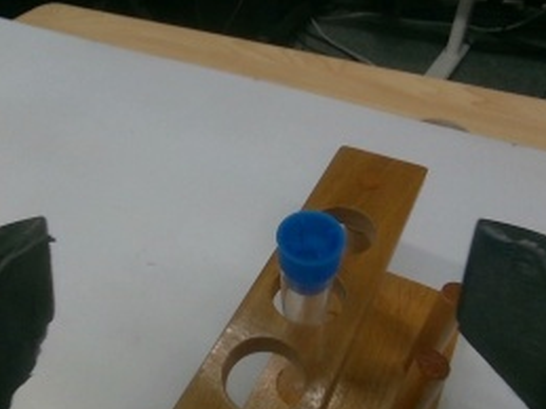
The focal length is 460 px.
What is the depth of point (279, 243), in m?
0.11
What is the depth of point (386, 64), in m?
1.57
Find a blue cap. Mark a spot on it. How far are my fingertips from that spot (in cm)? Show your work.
Where the fingertips would meet: at (244, 241), depth ~ 11.2 cm
Blue cap: at (308, 230), depth ~ 11.4 cm
Forward = object depth - fingertip depth = 11.4 - 11.2 = 0.2 cm
Right of the fingertips ~ 1.6 cm
Down from the fingertips ~ -0.3 cm
Total distance = sqrt(forward**2 + right**2 + down**2) = sqrt(0.2**2 + 1.6**2 + (-0.3)**2) = 1.6 cm
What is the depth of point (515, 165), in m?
0.29
